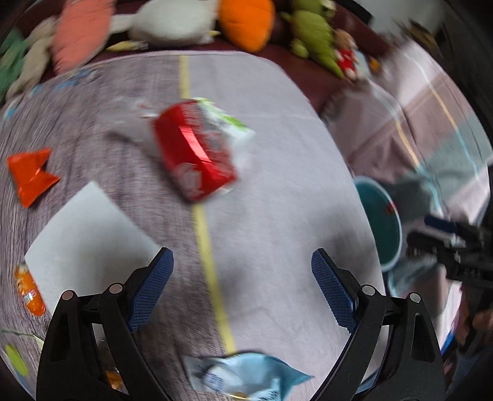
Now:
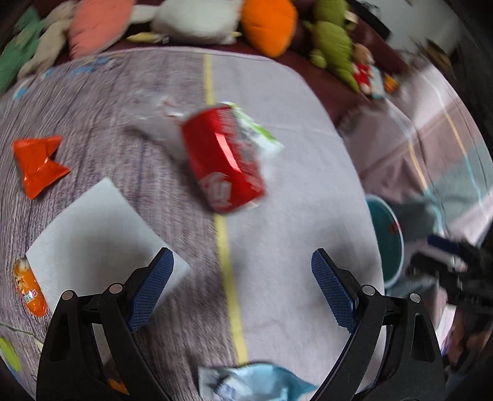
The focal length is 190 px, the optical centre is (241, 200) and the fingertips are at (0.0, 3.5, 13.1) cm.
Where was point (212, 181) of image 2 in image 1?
[182, 171]
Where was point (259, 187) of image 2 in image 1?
[229, 173]
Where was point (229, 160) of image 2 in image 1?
[194, 150]
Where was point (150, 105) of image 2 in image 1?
[125, 109]
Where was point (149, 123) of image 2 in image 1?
[127, 126]
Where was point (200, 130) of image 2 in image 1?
[168, 125]
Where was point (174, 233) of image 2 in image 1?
[155, 226]
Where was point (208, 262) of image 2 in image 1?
[189, 252]
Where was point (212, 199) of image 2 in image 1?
[184, 189]
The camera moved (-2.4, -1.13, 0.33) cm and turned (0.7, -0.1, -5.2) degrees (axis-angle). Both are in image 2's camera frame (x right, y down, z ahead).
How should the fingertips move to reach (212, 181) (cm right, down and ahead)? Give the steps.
Same point in image 1: (182, 171)
Lens distortion: small
Without the rotation = (182, 171) rotated by (-0.7, 0.1, 5.2) degrees = (185, 168)
Disparity in x = 185 - 212 = -27 px
Pixels from centre = 185 - 241 = -56 px
Depth = (focal length * move right - pixels from centre * move ahead) / disparity = (190 * (-2.4) - (-56) * 0.33) / (-27) = (-456 - (-18.48)) / (-27) = -437.52 / (-27) = 16.2 cm
Right of the camera = (x - centre x) * depth / focal length = (212 - 241) * 16.2 / 190 = -2.5 cm
Down from the camera = (y - centre y) * depth / focal length = (181 - 200) * 16.2 / 190 = -1.6 cm
Offset = (right, down, depth) - fingertips = (-2.5, -1.6, 16.2) - (0.0, 3.5, 13.1) = (-2.5, -5.1, 3.1) cm
Would the fingertips close on that exact spot? no
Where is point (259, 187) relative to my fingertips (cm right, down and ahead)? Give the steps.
Same point in image 1: (229, 173)
Lens distortion: small
Without the rotation = (229, 173) rotated by (-0.7, 0.1, 5.2) degrees = (232, 174)
Disparity in x = 232 - 259 = -27 px
Pixels from centre = 232 - 241 = -9 px
Depth = (focal length * move right - pixels from centre * move ahead) / disparity = (190 * (-2.4) - (-9) * 0.33) / (-27) = (-456 - (-2.97)) / (-27) = -453.03 / (-27) = 16.8 cm
Right of the camera = (x - centre x) * depth / focal length = (259 - 241) * 16.8 / 190 = 1.6 cm
Down from the camera = (y - centre y) * depth / focal length = (187 - 200) * 16.8 / 190 = -1.1 cm
Offset = (right, down, depth) - fingertips = (1.6, -1.1, 16.8) - (0.0, 3.5, 13.1) = (1.6, -4.6, 3.7) cm
Would the fingertips close on that exact spot? no
